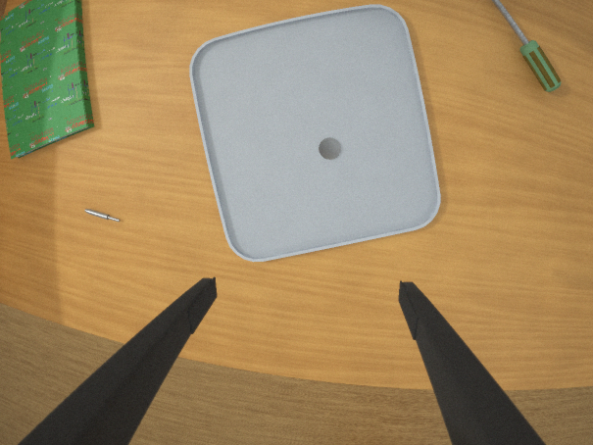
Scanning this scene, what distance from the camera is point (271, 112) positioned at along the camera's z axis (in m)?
0.397

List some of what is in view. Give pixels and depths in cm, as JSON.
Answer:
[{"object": "tray", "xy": [305, 103], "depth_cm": 39.3}, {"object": "coin", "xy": [329, 148], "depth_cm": 39.9}, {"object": "plug", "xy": [101, 215], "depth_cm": 43.3}, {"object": "book", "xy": [44, 72], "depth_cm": 39.1}, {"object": "screwdriver", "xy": [531, 53], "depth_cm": 33.8}]

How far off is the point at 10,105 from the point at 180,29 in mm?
272

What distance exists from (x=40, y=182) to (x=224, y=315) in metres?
0.316

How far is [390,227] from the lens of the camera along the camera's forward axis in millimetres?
414

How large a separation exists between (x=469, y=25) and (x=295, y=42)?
0.202m

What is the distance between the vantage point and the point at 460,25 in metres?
0.362

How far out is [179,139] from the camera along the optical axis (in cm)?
41.4

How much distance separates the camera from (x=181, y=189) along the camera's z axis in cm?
42.6

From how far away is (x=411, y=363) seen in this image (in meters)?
0.451

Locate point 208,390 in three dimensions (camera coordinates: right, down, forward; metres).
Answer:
(-0.361, 0.659, 1.363)

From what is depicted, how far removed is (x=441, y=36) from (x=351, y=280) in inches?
11.95

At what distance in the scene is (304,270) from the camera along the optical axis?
1.425 ft

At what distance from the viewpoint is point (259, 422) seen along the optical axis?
138.0 cm

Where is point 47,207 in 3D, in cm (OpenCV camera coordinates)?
(-34.7, -2.1, 44.5)
